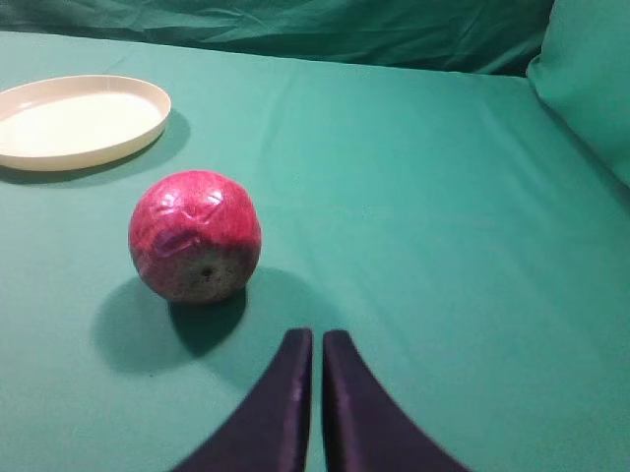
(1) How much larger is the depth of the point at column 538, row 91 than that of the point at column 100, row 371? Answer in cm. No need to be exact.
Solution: approx. 34cm
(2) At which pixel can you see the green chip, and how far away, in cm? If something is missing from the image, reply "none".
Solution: none
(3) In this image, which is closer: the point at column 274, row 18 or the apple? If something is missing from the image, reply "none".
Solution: the apple
